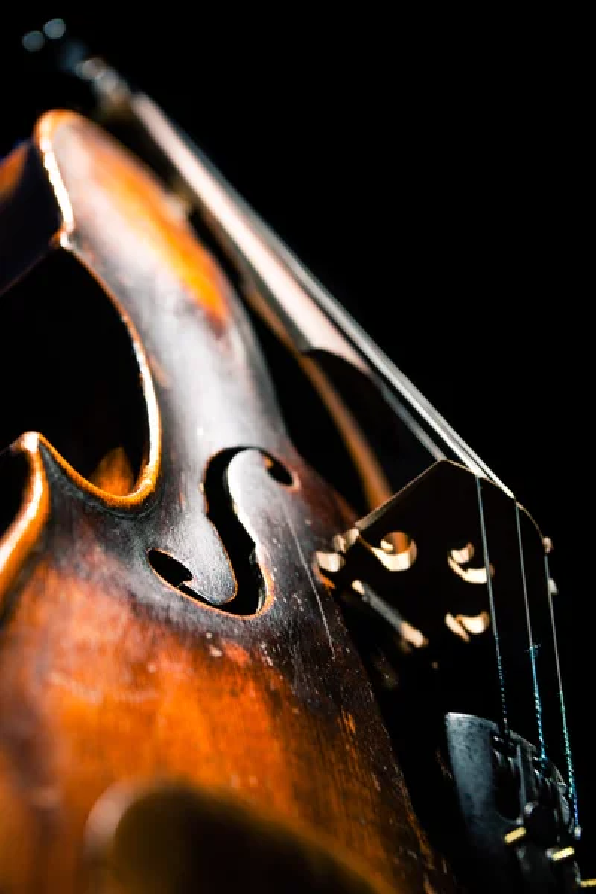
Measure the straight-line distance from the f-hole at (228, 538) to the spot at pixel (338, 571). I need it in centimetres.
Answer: 3.1 cm
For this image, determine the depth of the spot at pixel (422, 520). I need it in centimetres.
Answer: 20.8 cm
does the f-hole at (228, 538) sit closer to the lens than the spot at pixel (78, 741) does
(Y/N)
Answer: N
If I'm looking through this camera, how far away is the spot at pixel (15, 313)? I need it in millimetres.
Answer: 260 mm
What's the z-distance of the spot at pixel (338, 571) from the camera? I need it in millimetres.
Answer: 209 mm
